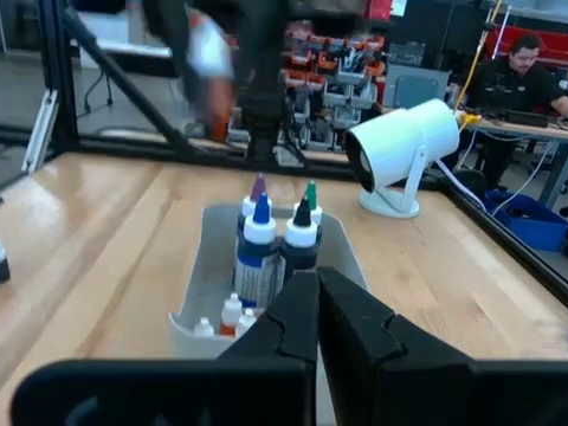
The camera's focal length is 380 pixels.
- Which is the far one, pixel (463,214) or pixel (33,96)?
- pixel (33,96)
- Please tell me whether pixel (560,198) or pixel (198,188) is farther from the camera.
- pixel (560,198)
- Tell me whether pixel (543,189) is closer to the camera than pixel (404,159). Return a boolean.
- false
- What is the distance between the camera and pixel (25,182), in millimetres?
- around 559 mm
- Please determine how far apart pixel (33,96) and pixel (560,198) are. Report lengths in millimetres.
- around 4570 mm
